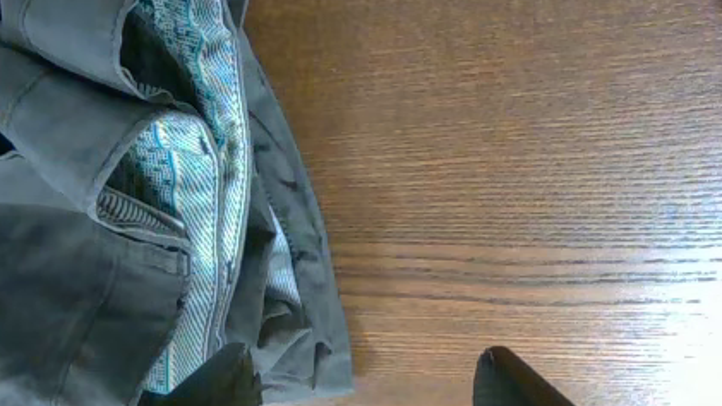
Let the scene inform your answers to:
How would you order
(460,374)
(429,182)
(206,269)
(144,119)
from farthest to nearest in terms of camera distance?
(460,374), (429,182), (206,269), (144,119)

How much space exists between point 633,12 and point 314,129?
130mm

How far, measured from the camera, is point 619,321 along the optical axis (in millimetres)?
238

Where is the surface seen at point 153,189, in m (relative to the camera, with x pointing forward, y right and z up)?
(0.200, -0.074, 0.005)

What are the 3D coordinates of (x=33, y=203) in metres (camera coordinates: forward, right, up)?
(0.222, -0.131, 0.000)

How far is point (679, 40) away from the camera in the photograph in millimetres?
190

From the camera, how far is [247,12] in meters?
0.226

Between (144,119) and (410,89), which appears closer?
(144,119)

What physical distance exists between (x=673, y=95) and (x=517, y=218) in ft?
0.244

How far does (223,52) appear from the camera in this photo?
173 millimetres

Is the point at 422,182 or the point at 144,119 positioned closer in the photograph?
the point at 144,119

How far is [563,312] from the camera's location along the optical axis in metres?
0.244

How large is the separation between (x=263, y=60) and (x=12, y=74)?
0.301 feet

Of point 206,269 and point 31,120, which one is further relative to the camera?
point 206,269

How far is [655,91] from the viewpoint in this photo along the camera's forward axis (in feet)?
0.652

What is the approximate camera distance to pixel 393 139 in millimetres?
232

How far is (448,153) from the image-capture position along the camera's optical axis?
22.8 centimetres

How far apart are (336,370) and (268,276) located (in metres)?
0.065

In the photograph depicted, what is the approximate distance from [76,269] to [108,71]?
0.367 feet

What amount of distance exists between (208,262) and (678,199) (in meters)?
0.179

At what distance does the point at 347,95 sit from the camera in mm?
229

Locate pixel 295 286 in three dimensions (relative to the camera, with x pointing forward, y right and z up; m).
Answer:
(0.245, -0.028, -0.036)

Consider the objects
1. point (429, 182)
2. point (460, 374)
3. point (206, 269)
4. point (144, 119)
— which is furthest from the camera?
point (460, 374)
